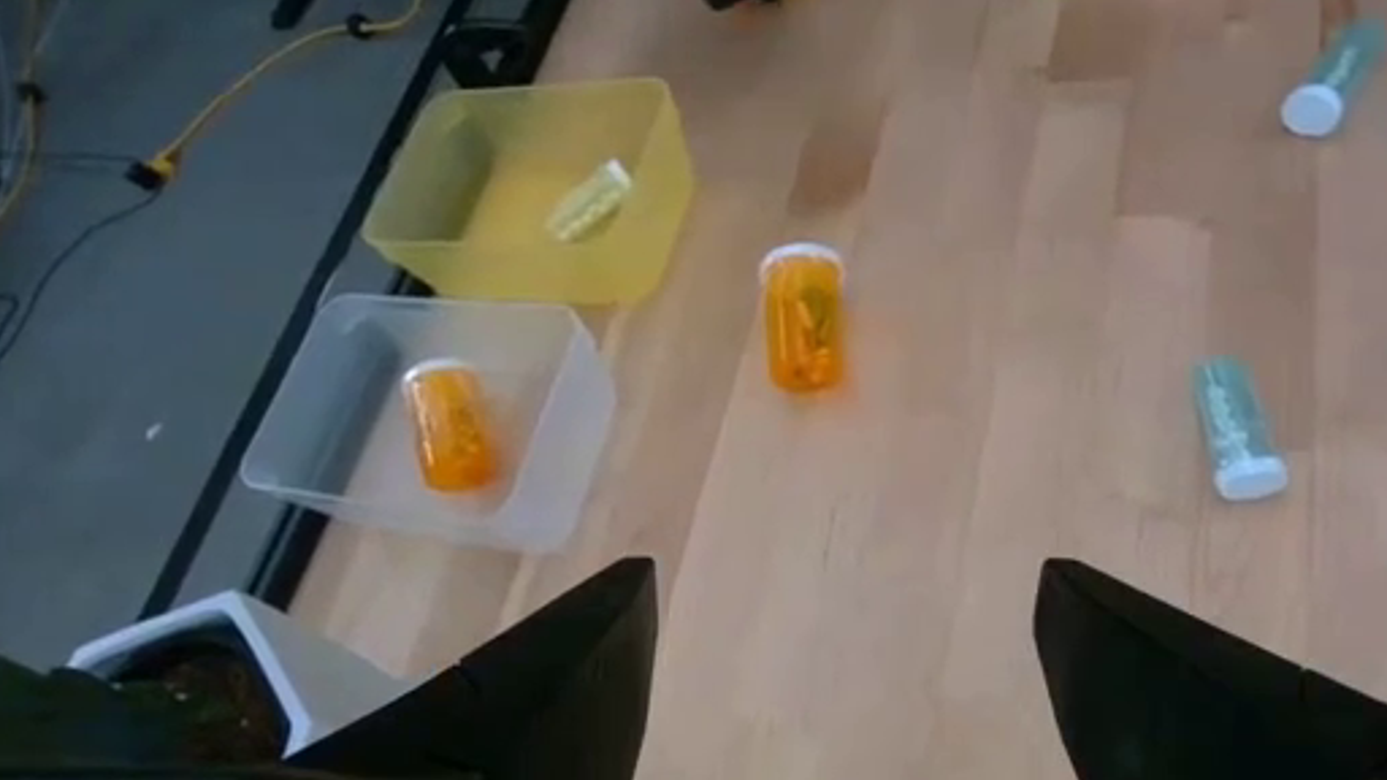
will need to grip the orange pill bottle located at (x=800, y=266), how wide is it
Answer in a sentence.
To fit around the orange pill bottle located at (x=800, y=266), the fingers should spread 42 millimeters.
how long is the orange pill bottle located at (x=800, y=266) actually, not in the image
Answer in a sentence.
The length of the orange pill bottle located at (x=800, y=266) is about 78 millimeters.
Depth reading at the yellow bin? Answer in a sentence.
The z-distance from the camera to the yellow bin is 610 millimeters.
